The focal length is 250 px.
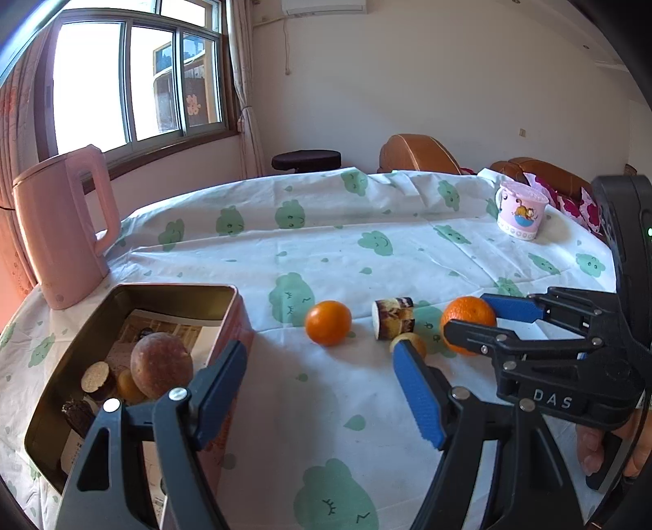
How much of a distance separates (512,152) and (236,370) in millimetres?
3052

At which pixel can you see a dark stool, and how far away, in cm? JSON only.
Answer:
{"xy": [306, 160], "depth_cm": 182.0}

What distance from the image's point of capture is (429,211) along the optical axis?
379mm

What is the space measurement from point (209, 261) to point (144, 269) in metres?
0.11

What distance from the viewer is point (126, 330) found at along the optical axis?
7.71 inches

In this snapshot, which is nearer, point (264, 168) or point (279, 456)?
point (279, 456)

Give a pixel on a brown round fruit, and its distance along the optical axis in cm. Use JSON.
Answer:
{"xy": [162, 365], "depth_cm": 12.9}

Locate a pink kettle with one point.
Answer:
[61,228]

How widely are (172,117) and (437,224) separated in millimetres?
1807

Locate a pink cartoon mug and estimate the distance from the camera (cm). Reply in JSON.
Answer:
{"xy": [520, 210], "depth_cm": 30.7}

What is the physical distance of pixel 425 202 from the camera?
0.38m

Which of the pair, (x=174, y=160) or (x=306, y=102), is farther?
(x=306, y=102)

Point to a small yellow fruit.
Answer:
[418,343]

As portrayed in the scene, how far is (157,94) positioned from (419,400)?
6.225 ft

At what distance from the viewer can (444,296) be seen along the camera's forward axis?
0.23m

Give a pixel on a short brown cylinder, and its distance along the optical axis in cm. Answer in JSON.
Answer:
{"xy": [394, 319], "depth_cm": 17.5}

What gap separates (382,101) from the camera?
185.6 cm

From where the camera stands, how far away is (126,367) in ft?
0.54

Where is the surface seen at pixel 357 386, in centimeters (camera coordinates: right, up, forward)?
(2.7, -7.4, 16.1)

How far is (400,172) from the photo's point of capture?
41.4cm

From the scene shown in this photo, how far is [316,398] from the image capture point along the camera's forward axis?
0.15 meters

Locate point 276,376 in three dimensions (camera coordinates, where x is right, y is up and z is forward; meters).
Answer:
(-0.031, -0.070, 0.169)

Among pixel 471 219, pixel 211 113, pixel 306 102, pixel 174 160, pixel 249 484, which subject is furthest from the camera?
pixel 306 102
